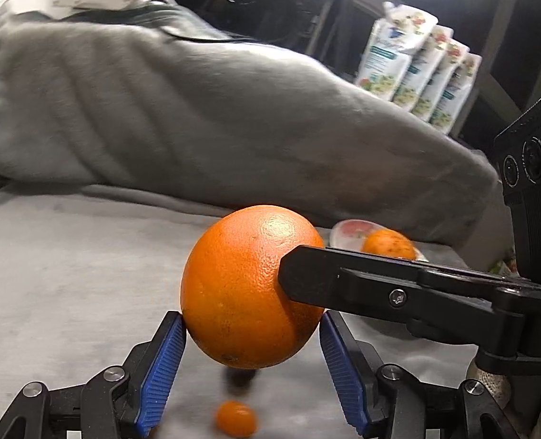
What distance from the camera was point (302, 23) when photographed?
35.1cm

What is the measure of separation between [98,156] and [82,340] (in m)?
0.197

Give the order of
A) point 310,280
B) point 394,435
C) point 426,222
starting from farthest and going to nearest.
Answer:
point 426,222
point 310,280
point 394,435

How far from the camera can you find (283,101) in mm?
283

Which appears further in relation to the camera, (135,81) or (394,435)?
(135,81)

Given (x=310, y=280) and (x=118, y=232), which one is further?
(x=118, y=232)

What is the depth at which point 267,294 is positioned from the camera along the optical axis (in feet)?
0.322

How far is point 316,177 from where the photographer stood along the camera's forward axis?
34.9 centimetres

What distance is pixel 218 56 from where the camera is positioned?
24.7 cm

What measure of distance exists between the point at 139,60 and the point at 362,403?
0.299 meters

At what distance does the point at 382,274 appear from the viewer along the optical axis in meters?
0.083

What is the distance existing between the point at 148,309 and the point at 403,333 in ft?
0.893

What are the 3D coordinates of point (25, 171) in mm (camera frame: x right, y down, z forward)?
(-262, -58, 233)

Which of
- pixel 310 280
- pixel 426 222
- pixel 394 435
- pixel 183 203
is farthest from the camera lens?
pixel 426 222

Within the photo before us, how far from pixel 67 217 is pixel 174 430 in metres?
0.233

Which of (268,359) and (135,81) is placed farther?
(135,81)

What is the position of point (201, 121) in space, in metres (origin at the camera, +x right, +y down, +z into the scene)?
(-0.068, -0.100, 0.278)

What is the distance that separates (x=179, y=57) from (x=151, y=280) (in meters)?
0.208

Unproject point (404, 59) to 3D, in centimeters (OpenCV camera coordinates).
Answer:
(25.8, -30.8, 45.7)

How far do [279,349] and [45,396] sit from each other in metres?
0.081

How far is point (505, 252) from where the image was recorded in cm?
68.7

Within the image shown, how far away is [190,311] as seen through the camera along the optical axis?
104 millimetres

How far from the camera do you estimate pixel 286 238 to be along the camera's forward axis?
0.363 ft
